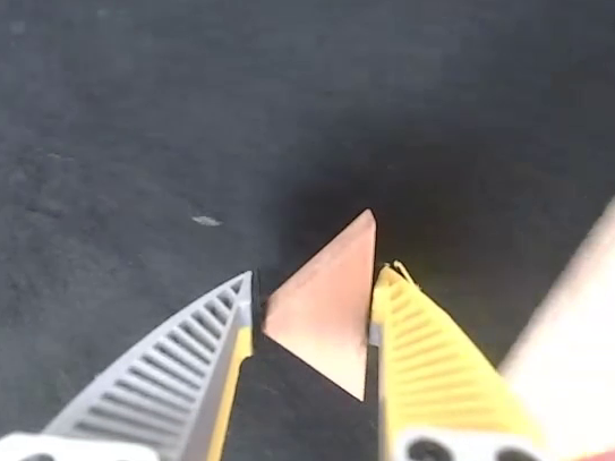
**Question:** What's the range from the camera to point (487,242)? (Unit: cm) Tell me briefly.
**Answer:** Looks like 13 cm.

**Question:** For this image, determine the depth of the tan triangle. (Unit: cm) Tell me briefly. Don't guess: give 'absent' if it isn't shown.
**Answer:** Maybe 12 cm.

